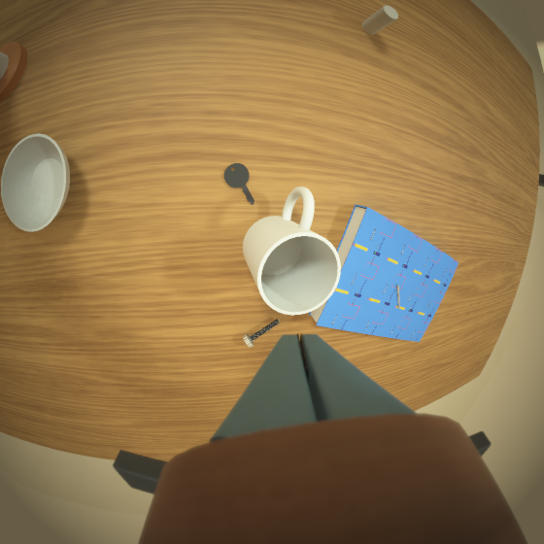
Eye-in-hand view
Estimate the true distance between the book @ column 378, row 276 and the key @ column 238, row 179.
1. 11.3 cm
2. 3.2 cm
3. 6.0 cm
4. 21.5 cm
4
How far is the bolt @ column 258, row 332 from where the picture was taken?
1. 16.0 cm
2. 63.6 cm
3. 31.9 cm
3
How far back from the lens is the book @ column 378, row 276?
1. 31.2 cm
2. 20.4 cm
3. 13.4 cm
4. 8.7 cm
1
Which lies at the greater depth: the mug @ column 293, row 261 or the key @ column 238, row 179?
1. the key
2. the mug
2
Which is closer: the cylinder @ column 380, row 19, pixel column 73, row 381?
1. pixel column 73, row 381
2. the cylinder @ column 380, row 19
2
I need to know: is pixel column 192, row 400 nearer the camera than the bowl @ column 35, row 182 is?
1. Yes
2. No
2
